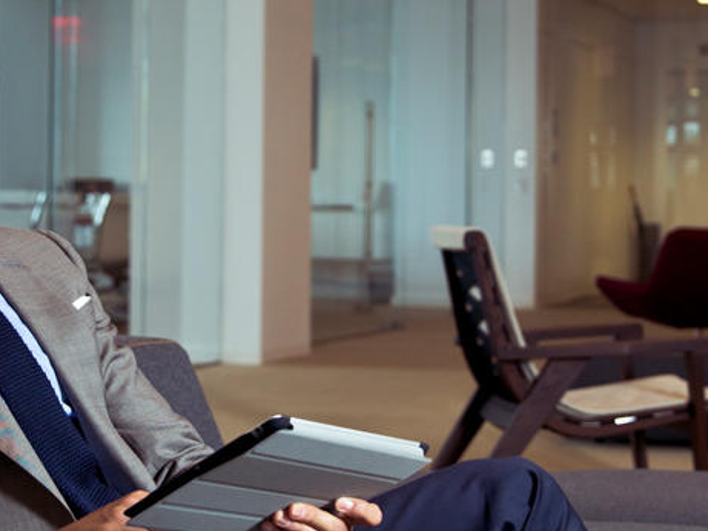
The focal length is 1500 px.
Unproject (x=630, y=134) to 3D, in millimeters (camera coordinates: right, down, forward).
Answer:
(2662, -1258, 14679)

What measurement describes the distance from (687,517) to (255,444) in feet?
6.28

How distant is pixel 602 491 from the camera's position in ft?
10.4

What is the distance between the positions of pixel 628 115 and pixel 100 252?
813 centimetres

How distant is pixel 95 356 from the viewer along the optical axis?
1.84 meters

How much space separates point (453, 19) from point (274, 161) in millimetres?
4372

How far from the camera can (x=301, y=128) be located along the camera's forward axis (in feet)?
30.9

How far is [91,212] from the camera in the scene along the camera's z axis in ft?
24.9

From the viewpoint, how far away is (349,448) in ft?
4.36

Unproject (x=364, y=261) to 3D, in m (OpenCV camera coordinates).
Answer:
(0.08, -0.03, 10.99)

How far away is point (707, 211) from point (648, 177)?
67 cm

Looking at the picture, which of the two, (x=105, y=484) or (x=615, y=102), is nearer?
(x=105, y=484)

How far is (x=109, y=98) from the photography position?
7.74 meters

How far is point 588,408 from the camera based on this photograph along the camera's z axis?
183 inches

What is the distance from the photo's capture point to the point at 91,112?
24.8 feet

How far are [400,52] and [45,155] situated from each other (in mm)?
4967

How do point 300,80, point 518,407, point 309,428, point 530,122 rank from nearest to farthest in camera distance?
point 309,428, point 518,407, point 300,80, point 530,122

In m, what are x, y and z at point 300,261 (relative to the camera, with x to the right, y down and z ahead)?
(-0.34, -0.02, 9.47)

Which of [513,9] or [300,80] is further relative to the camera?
[513,9]

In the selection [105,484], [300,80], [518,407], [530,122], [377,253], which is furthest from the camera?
[530,122]

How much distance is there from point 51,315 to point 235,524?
509 mm

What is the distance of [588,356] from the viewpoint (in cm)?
455

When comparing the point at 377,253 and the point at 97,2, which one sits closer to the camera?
the point at 97,2
